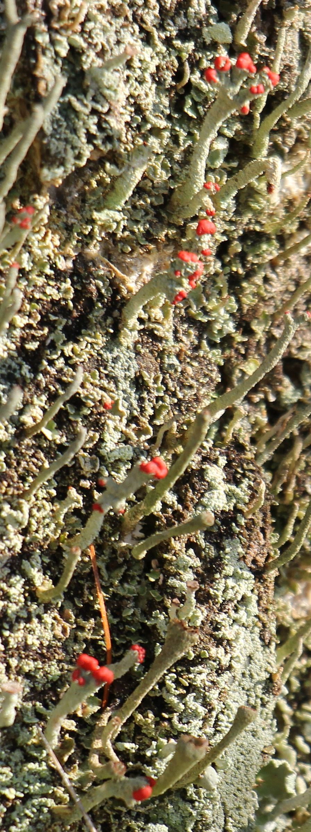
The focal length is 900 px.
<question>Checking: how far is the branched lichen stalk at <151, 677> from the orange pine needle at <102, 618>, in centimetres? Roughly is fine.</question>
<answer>1 centimetre.</answer>
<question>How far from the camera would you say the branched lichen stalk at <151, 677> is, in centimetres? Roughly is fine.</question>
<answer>8 centimetres.</answer>
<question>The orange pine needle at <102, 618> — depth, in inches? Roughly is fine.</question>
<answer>3 inches.</answer>
